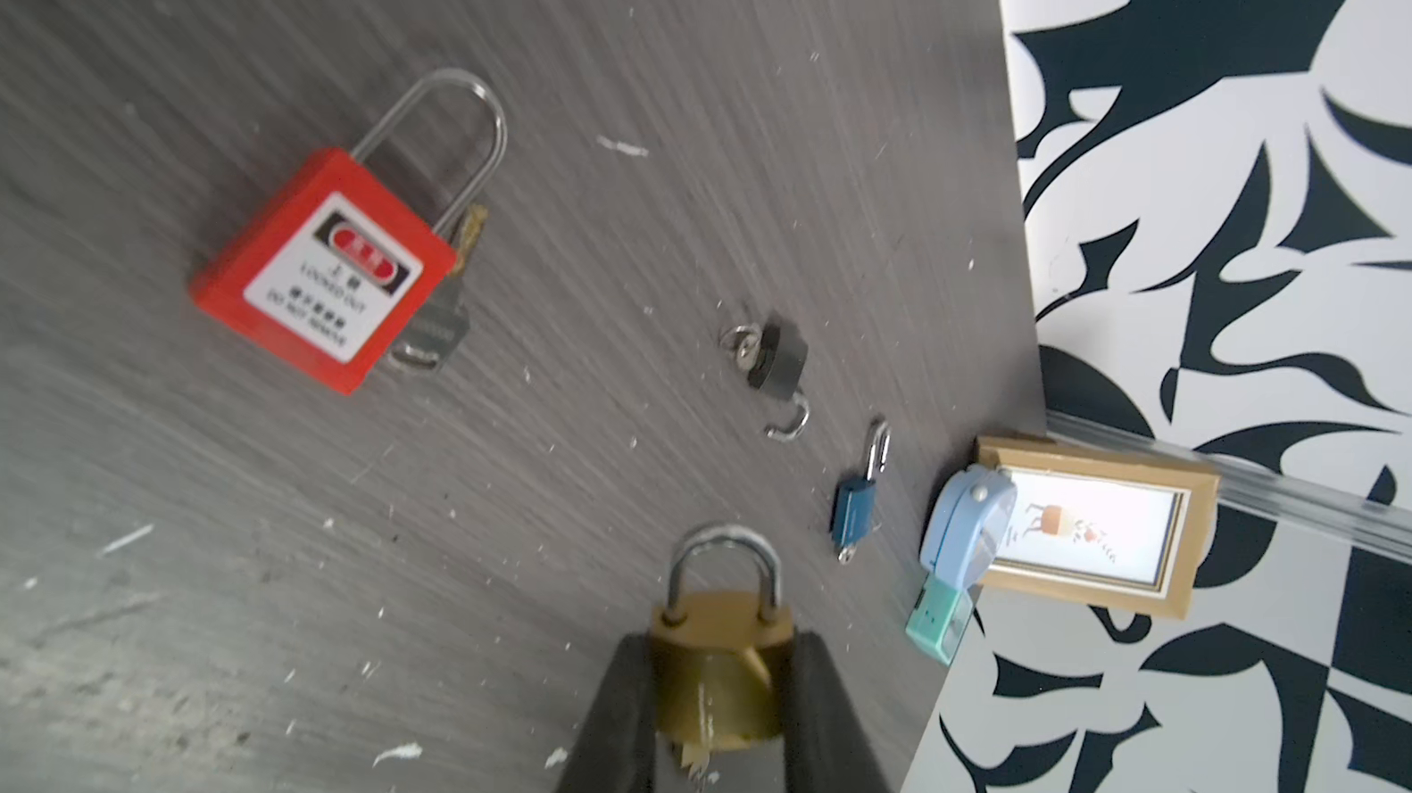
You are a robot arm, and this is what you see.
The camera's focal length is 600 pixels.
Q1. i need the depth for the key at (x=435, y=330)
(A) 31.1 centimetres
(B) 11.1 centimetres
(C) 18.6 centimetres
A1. C

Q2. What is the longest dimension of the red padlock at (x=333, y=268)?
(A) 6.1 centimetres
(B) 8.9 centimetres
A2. B

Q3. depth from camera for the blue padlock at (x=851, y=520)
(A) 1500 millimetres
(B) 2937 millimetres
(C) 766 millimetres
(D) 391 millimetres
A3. D

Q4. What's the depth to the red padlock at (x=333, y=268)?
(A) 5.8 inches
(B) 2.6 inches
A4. A

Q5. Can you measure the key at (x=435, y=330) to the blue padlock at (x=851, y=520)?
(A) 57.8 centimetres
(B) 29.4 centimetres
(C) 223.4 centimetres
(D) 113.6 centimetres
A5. B

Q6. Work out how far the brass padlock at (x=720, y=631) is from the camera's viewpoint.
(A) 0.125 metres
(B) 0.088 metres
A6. B

